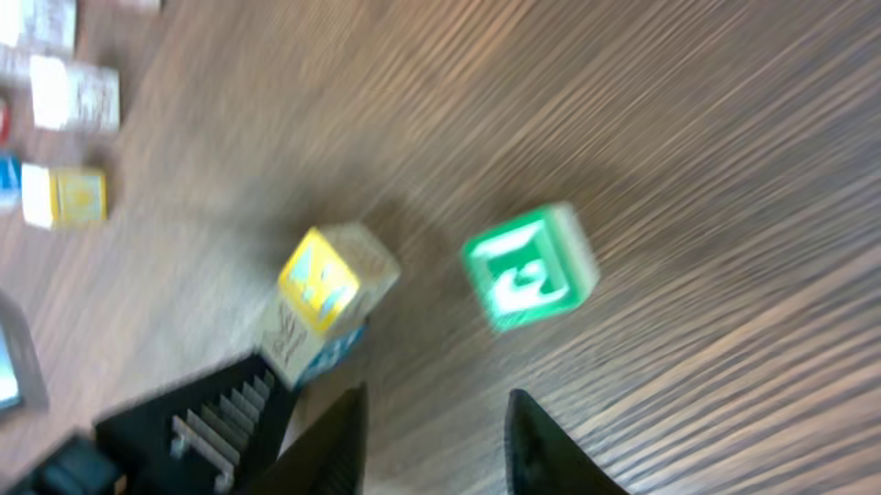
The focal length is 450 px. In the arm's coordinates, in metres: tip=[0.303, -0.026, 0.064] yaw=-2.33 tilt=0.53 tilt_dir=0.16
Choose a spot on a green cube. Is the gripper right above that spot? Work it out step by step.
Green cube: at (530, 266)
Where the gripper would land: (525, 320)
Offset right in the image ≈ 0.009 m
Offset up in the image ≈ 0.025 m
Image right, in the arm's axes = (cos(yaw), sin(yaw)) = (cos(-2.33), sin(-2.33)) = (-0.688, -0.725)
Image up, in the arm's axes = (-sin(yaw), cos(yaw)) = (0.725, -0.688)
Move = offset right × image right + offset up × image up = 0.009 × (-0.688, -0.725) + 0.025 × (0.725, -0.688) = (0.012, -0.024) m
Target = tip + move = (0.303, -0.026) + (0.012, -0.024) = (0.315, -0.050) m
Distance to move = √(0.012² + (-0.024)²) = 0.027 m
Lined up (within 0.02 m)? 0.027 ≥ 0.02, so no
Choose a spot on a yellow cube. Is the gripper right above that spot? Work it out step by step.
Yellow cube: at (62, 193)
Where the gripper would land: (525, 320)
Offset right in the image ≈ -0.269 m
Offset up in the image ≈ 0.047 m
Image right, in the arm's axes = (cos(yaw), sin(yaw)) = (cos(-2.33), sin(-2.33)) = (-0.688, -0.725)
Image up, in the arm's axes = (-sin(yaw), cos(yaw)) = (0.725, -0.688)
Move = offset right × image right + offset up × image up = -0.269 × (-0.688, -0.725) + 0.047 × (0.725, -0.688) = (0.219, 0.163) m
Target = tip + move = (0.303, -0.026) + (0.219, 0.163) = (0.522, 0.137) m
Distance to move = √(0.219² + 0.163²) = 0.273 m
Lined up (within 0.02 m)? 0.273 ≥ 0.02, so no
